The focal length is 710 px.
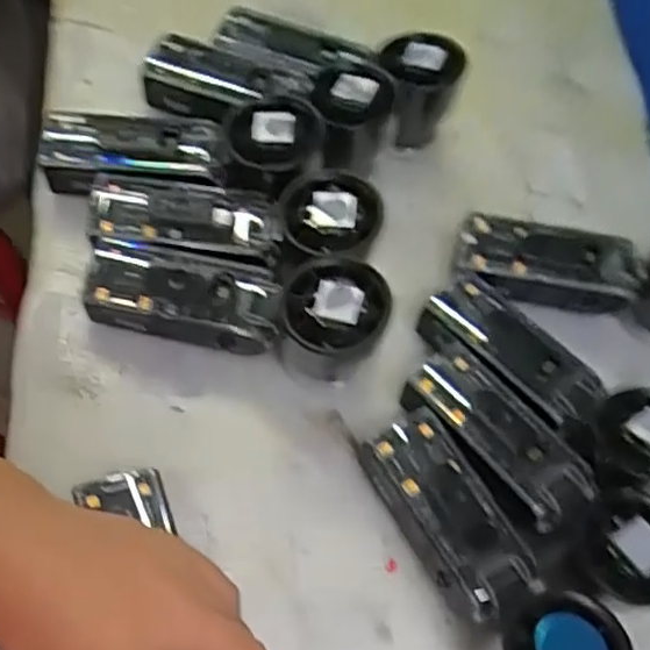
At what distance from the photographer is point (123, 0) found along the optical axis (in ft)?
2.02

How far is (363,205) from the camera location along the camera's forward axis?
16.62 inches

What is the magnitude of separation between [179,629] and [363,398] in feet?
0.64

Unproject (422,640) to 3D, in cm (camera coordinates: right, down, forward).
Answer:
(5.0, 16.1, 34.3)

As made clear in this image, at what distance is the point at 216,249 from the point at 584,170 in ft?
0.96

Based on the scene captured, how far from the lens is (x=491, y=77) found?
62.6cm

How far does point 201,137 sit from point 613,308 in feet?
0.93

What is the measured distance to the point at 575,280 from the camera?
1.512 ft

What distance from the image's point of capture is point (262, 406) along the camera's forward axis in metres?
0.40

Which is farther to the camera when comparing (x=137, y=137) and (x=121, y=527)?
(x=137, y=137)

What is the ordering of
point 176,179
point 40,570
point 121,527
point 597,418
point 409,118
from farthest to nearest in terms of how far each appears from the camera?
point 409,118
point 176,179
point 597,418
point 121,527
point 40,570

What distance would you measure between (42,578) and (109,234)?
221mm

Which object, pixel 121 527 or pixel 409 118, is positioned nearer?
pixel 121 527

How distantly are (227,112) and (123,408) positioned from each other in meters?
0.20

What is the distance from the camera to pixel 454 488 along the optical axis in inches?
14.04

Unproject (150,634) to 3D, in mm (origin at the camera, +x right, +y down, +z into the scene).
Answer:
(-66, 117, 245)

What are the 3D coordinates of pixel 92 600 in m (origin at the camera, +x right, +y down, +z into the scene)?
(-0.091, 0.107, 0.251)

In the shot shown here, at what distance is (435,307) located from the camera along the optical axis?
435 millimetres

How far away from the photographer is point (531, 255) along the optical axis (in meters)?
0.48

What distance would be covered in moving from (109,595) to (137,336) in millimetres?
187

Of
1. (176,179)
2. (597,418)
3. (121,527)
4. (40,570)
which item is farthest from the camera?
(176,179)

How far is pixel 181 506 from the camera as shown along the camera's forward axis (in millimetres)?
358

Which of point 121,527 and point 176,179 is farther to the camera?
point 176,179
